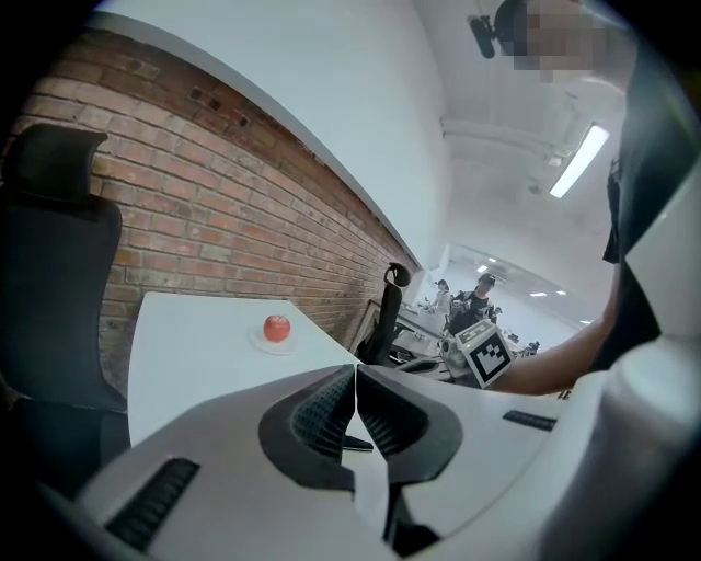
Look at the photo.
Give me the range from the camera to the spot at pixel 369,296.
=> 1.75 m.
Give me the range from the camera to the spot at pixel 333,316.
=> 1.32 m.
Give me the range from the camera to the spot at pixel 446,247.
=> 2.91 m.
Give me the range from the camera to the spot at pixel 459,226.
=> 2.71 m.
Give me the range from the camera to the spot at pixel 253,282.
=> 0.67 m.
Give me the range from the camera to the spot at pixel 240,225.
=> 0.53 m.
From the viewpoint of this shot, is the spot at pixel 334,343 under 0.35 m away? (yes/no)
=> No.
